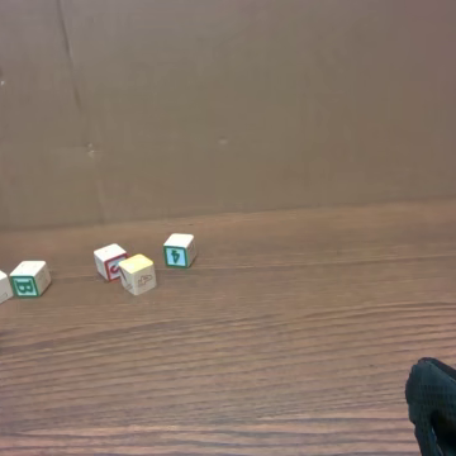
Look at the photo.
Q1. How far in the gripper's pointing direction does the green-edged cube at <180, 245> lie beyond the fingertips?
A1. approximately 0.364 m

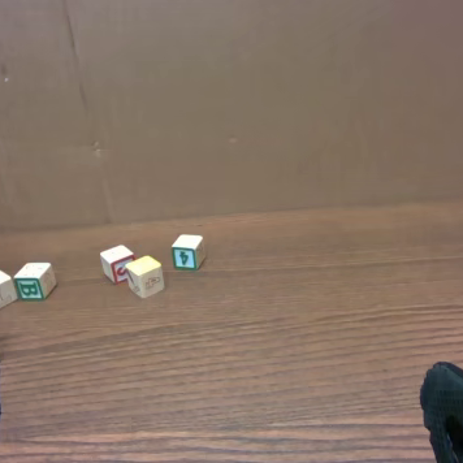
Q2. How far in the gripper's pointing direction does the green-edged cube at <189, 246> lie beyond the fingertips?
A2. approximately 0.364 m

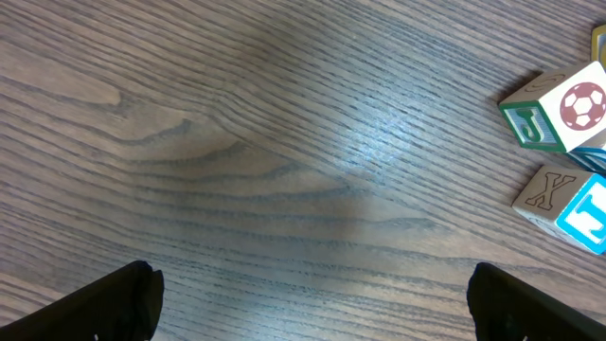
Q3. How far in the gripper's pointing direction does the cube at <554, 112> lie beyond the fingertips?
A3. approximately 0.064 m

